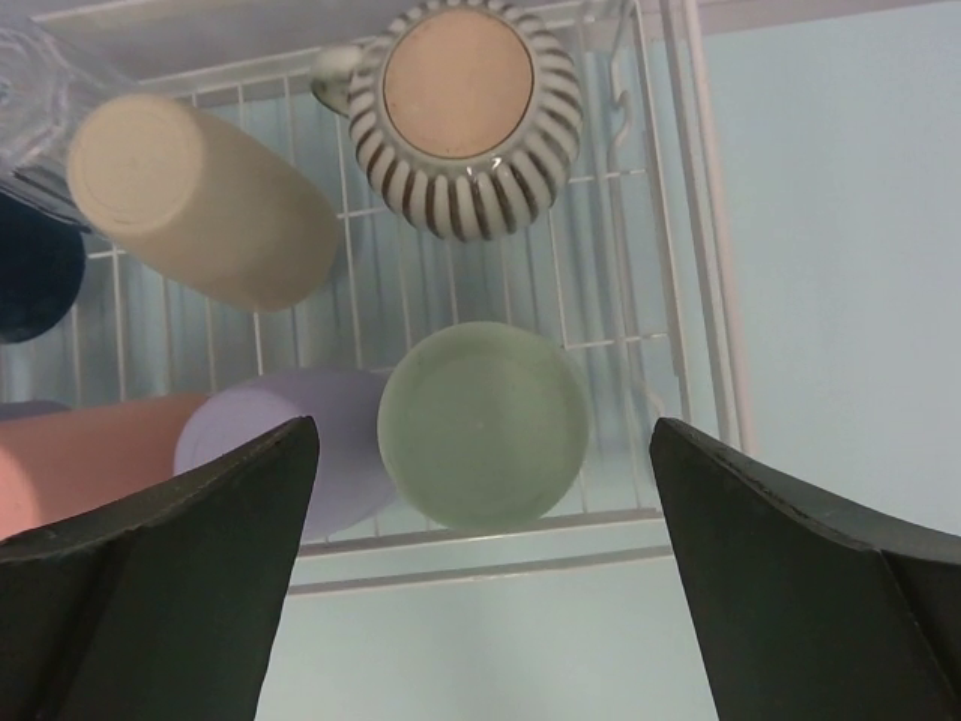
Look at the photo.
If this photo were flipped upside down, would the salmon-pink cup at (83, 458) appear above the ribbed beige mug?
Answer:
yes
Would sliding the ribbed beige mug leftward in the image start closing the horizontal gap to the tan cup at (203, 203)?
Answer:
yes
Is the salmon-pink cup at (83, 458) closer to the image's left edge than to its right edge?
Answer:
yes
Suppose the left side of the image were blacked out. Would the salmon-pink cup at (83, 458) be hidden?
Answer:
yes
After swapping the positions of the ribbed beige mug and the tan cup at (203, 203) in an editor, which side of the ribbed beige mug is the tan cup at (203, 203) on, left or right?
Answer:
right
